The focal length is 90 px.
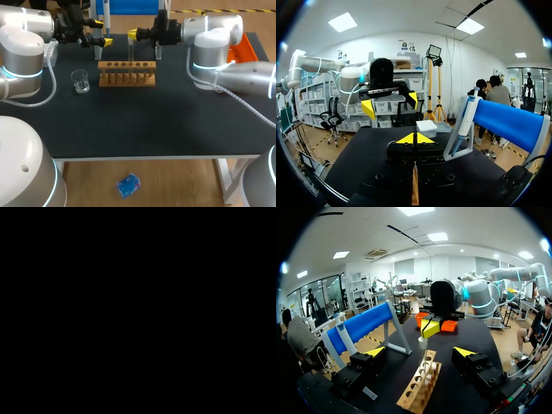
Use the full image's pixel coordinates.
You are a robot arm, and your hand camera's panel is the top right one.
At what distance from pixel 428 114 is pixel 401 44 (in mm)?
1903

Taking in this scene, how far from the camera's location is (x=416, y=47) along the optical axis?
2144 millimetres

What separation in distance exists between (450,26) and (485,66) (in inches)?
87.37

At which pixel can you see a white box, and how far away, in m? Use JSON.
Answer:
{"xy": [426, 128], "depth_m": 0.503}

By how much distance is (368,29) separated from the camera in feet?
5.140

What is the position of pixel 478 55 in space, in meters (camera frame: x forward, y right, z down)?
(2.506, 2.351, -1.701)

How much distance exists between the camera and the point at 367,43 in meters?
1.891

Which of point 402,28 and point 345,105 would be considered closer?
point 345,105

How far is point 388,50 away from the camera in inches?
80.24

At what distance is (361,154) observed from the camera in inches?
12.90

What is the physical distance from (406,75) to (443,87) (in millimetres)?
1052

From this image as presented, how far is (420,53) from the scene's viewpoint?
86.15 inches

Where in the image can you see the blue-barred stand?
[511,121]

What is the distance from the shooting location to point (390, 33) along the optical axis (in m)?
1.952

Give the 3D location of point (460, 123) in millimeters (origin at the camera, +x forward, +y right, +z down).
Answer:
(280, 154, 77)

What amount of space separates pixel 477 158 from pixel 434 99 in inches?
85.07

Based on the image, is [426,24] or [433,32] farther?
[433,32]

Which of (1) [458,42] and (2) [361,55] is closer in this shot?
(2) [361,55]

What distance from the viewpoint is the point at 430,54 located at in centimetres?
152.7
